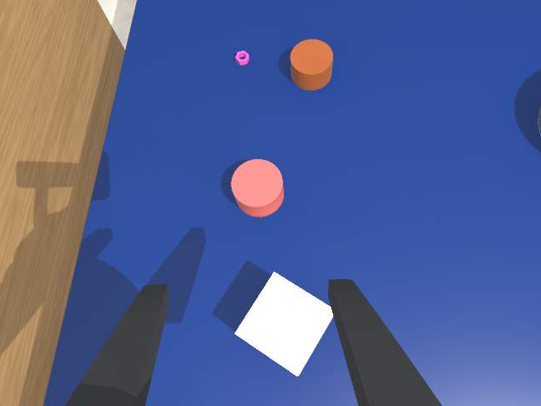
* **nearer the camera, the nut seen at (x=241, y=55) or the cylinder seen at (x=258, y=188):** The cylinder
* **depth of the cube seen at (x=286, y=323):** 258 millimeters
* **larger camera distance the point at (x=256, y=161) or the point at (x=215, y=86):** The point at (x=215, y=86)
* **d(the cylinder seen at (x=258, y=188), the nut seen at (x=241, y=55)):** 127 millimeters
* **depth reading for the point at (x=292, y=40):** 377 millimeters
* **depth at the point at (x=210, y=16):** 392 millimeters
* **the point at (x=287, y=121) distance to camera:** 351 millimeters
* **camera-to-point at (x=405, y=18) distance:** 376 millimeters
